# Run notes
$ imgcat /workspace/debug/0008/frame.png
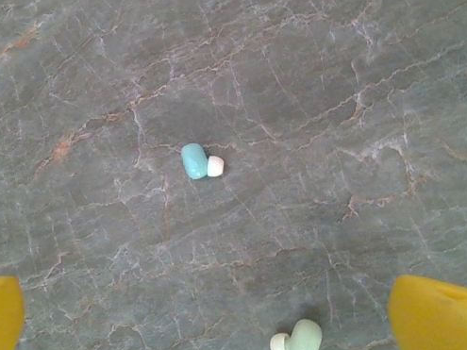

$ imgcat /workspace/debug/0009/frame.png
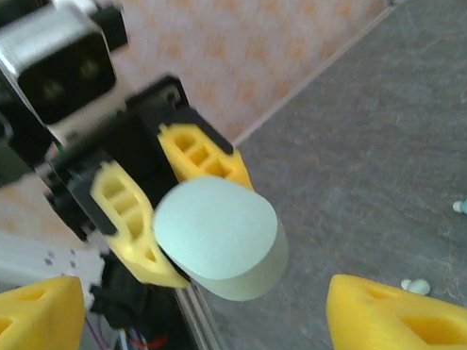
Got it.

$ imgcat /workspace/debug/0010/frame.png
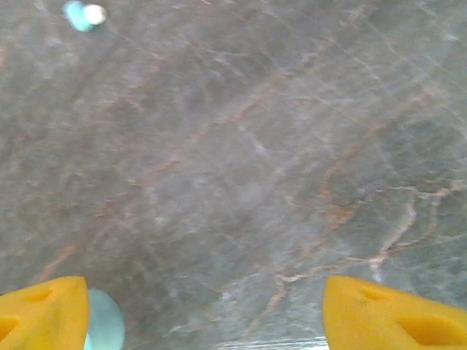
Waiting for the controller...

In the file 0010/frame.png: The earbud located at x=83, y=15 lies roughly 20.7 centimetres from the fingertips.
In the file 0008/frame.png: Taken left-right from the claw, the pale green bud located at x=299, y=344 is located 4.7 centimetres right.
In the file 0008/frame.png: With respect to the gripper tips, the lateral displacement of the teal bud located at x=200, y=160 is 0.2 centimetres left.
